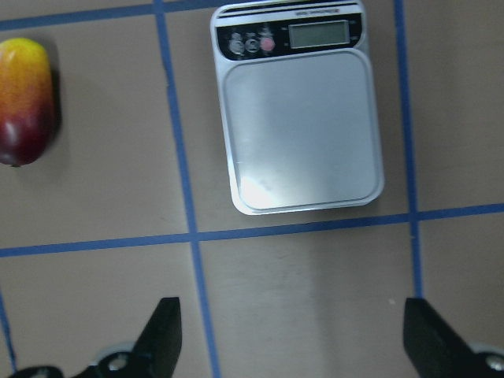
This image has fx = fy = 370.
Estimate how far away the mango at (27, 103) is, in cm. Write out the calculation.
Physical size ≈ 12.1 cm
Edge pixels: (27, 38), (27, 163)
Apparent size = 163 - 38 = 125 px
Depth = focal length * physical size / apparent size = 370 * 12.1 / 125 = 35.8 cm
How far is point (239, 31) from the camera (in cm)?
33.7
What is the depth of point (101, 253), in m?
0.396
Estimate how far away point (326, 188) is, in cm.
35.8
